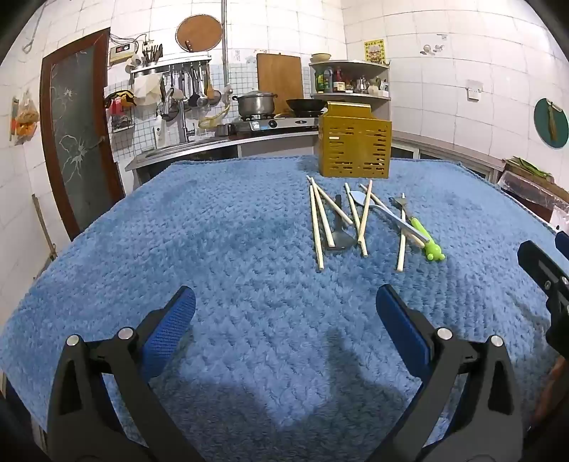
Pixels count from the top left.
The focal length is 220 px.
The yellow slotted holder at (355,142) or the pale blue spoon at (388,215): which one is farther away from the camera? The farther one is the yellow slotted holder.
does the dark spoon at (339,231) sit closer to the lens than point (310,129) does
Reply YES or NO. YES
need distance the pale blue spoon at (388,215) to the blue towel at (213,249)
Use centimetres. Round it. 23 cm or so.
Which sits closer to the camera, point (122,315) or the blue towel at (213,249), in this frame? The nearer one is point (122,315).
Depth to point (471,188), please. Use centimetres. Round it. Somewhere near 40 cm.
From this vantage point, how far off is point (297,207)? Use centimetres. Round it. Its depth is about 32 cm.
